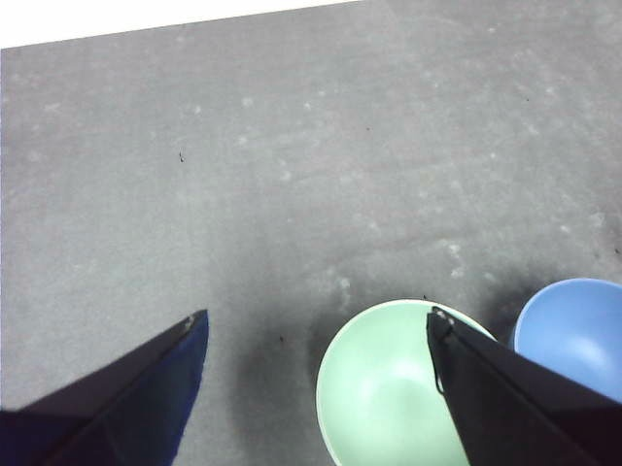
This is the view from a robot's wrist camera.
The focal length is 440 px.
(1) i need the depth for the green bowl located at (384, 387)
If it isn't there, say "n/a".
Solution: The green bowl located at (384, 387) sits about 38 cm away.
